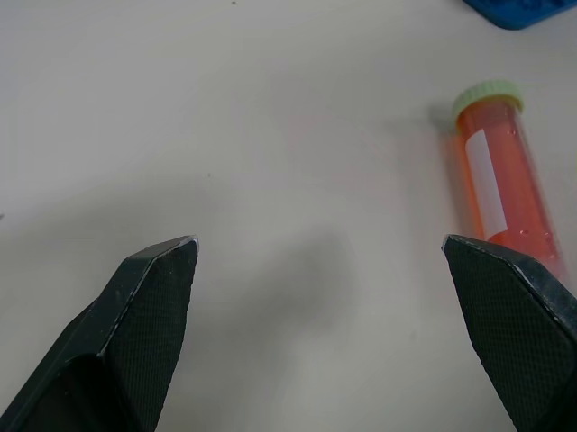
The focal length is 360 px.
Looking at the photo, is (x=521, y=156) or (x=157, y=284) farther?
(x=521, y=156)

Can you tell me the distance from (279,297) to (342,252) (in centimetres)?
3.5

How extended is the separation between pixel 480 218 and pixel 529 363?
4.59 inches

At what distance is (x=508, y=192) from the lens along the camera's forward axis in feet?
0.526

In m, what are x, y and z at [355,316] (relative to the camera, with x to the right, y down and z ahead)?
(0.027, 0.040, 0.143)

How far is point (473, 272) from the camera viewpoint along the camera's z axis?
8.5 cm

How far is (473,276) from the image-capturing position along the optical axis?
8.5 centimetres

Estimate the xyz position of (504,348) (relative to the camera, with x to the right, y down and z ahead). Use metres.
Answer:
(0.045, 0.027, 0.073)

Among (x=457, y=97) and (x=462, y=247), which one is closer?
(x=462, y=247)

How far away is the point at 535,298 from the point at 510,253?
0.050 ft

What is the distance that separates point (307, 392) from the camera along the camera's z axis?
12.6cm

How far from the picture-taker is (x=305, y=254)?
15.7 cm

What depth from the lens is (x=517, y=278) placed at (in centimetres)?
6.9

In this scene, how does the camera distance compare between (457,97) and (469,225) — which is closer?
(469,225)

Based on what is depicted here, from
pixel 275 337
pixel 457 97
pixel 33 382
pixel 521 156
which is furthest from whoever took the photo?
pixel 457 97

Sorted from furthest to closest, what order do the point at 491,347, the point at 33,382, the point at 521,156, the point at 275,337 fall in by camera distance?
the point at 521,156 → the point at 275,337 → the point at 491,347 → the point at 33,382

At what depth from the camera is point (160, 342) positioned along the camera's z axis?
73mm

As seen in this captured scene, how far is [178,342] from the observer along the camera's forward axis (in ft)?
0.271

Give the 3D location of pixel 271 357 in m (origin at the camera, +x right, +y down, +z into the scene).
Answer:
(-0.006, 0.051, 0.129)

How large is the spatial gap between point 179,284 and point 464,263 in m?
0.071

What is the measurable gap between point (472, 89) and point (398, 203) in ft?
0.252

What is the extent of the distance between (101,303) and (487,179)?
168mm

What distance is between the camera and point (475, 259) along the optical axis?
85mm
